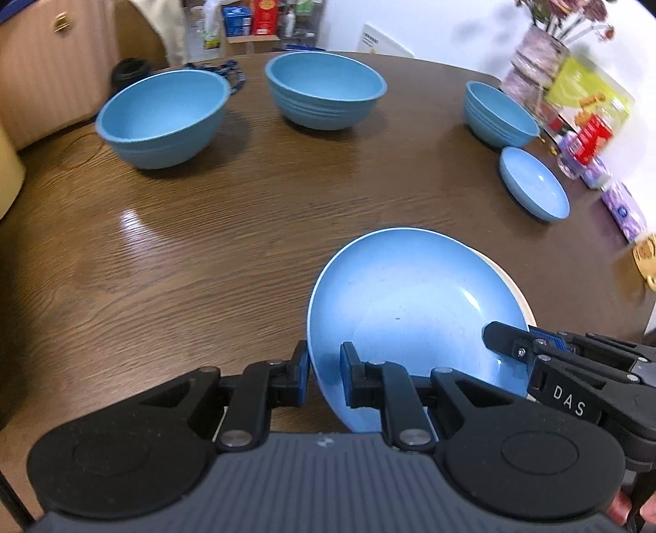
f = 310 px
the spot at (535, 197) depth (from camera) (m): 0.412
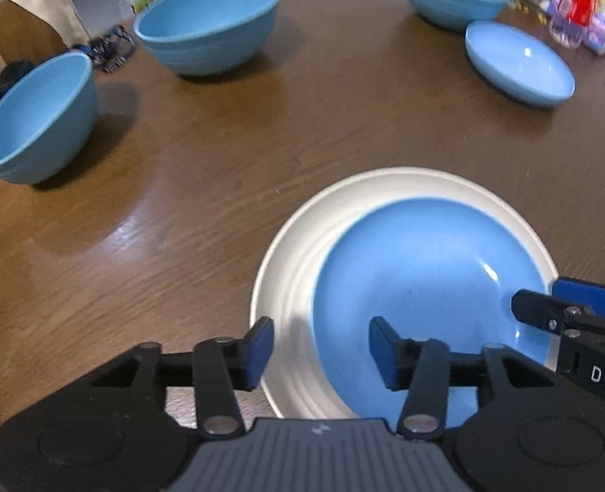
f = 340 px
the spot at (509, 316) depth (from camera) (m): 0.190
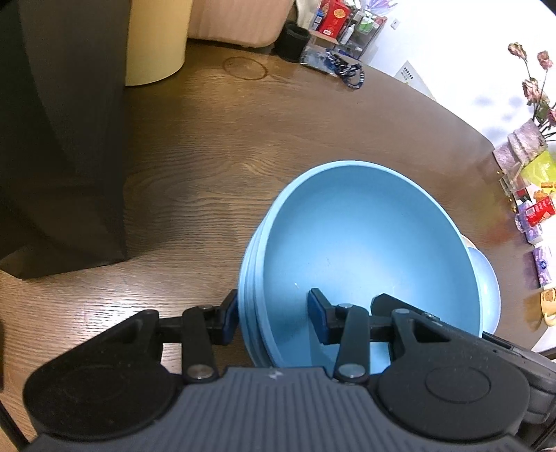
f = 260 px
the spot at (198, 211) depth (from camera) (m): 0.260
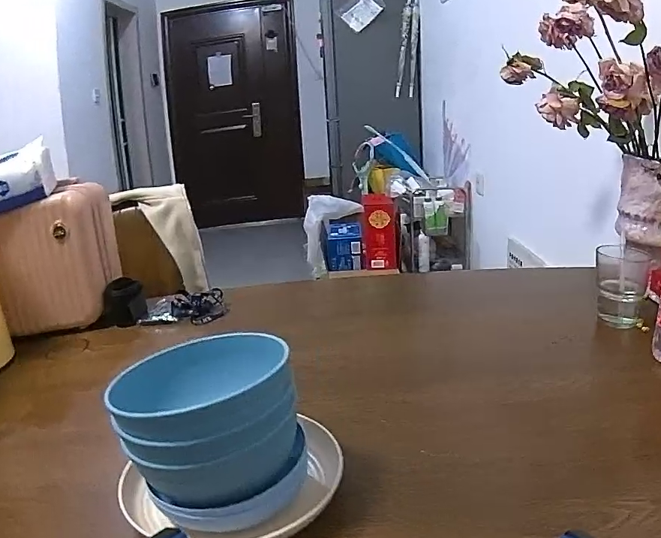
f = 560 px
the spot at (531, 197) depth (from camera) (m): 1.716
